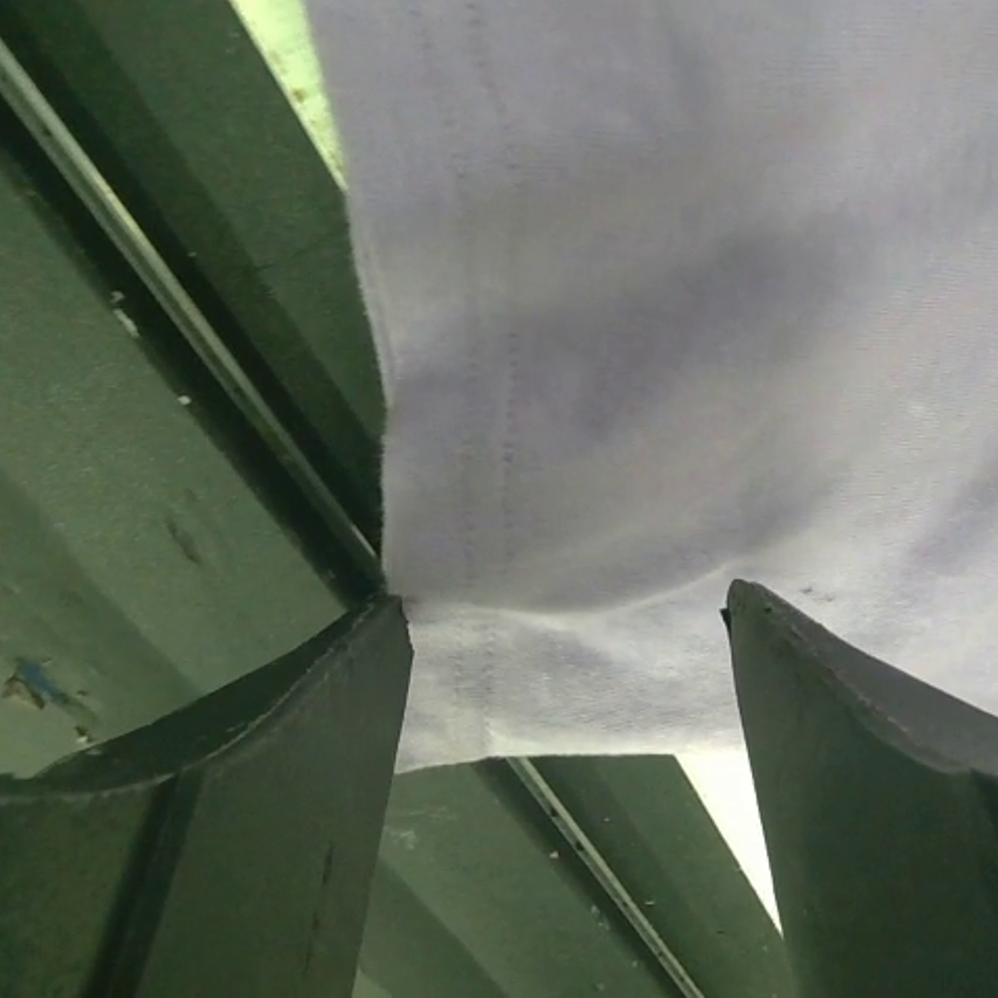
The distance separating the lavender hem at (594, 665) from the fingertips is 2 centimeters.
